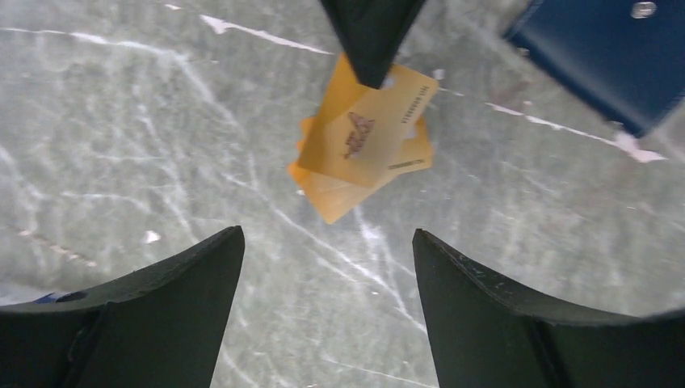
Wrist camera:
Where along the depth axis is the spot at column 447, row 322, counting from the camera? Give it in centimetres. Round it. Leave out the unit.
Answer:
11
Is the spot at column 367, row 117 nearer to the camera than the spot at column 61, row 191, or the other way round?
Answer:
spot at column 367, row 117
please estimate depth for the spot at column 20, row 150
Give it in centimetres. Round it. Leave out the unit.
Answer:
30
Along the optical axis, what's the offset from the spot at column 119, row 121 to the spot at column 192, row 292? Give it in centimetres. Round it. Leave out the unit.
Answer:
-18
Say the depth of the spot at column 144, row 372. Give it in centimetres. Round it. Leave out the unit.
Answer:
8
